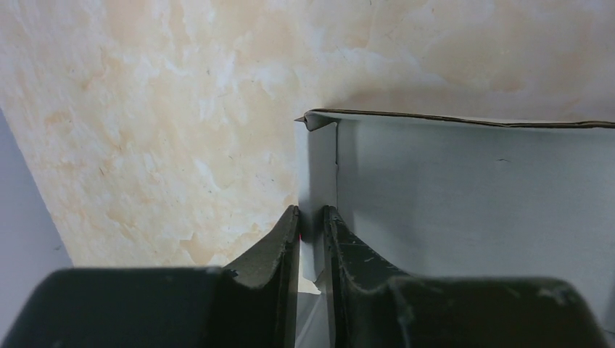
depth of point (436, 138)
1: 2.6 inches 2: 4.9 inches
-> 2
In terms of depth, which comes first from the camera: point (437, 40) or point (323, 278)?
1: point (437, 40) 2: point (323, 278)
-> 1
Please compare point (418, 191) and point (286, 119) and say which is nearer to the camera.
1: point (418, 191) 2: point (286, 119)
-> 1
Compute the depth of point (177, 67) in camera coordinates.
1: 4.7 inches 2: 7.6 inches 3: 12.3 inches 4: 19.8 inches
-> 2
